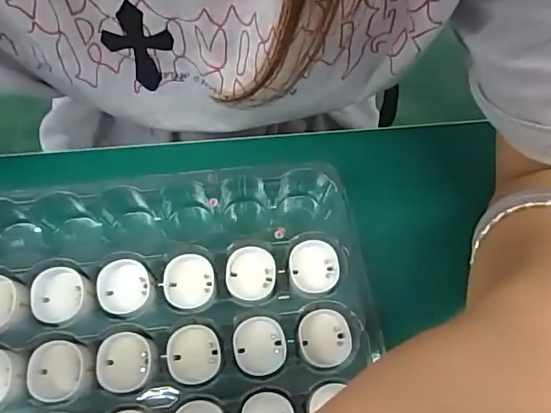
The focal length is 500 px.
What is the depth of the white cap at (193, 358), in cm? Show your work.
Edges: (193, 324), (193, 385)
Physical span ≈ 3.4 cm
Apparent span = 385 - 324 = 61 px
Depth = focal length · physical span / apparent span = 500 · 3.4 / 61 = 27.9 cm
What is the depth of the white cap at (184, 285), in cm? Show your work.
Edges: (188, 253), (188, 309)
Physical span ≈ 3.3 cm
Apparent span = 309 - 253 = 56 px
Depth = focal length · physical span / apparent span = 500 · 3.3 / 56 = 29.5 cm
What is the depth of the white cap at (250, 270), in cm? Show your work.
Edges: (250, 246), (250, 301)
Physical span ≈ 3.2 cm
Apparent span = 301 - 246 = 55 px
Depth = focal length · physical span / apparent span = 500 · 3.2 / 55 = 29.1 cm
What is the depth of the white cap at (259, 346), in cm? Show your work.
Edges: (259, 316), (259, 376)
Physical span ≈ 3.4 cm
Apparent span = 376 - 316 = 60 px
Depth = focal length · physical span / apparent span = 500 · 3.4 / 60 = 28.3 cm
